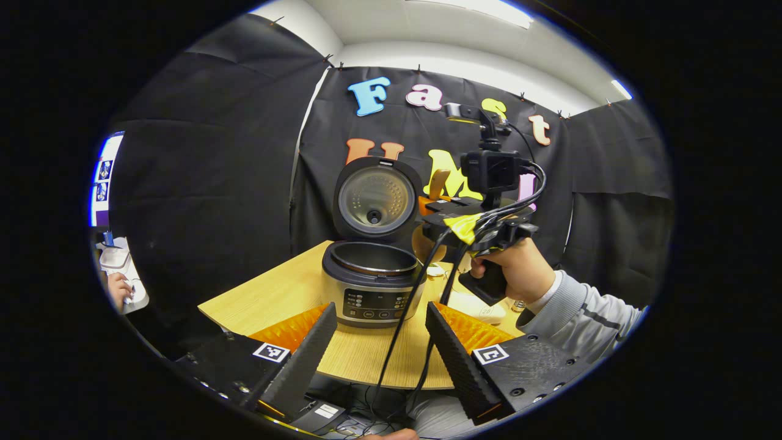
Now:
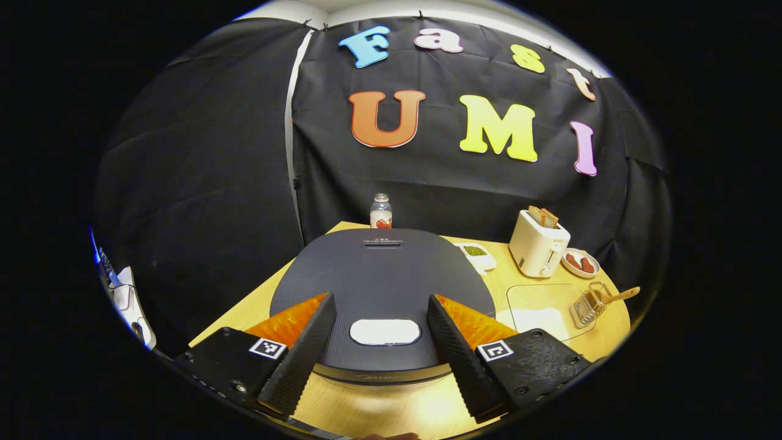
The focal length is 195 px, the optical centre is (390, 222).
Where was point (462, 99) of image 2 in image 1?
[430, 153]
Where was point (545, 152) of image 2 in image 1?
[490, 195]
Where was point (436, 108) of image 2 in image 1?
[410, 159]
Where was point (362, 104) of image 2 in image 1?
[356, 149]
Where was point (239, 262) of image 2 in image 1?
[232, 262]
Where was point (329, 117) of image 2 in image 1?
[329, 156]
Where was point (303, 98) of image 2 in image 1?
[311, 133]
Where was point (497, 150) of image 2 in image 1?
[451, 195]
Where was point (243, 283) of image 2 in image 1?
[230, 282]
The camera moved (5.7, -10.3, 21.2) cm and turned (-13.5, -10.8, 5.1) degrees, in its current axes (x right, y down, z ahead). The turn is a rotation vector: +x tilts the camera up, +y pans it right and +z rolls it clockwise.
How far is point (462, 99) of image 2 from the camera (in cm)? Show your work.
In image 1: (430, 153)
Lens distortion: too large to triangulate
Estimated depth ≈ 55.9 cm
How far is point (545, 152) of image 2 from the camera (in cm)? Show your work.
In image 1: (490, 195)
Lens distortion: too large to triangulate
Estimated depth ≈ 54.9 cm
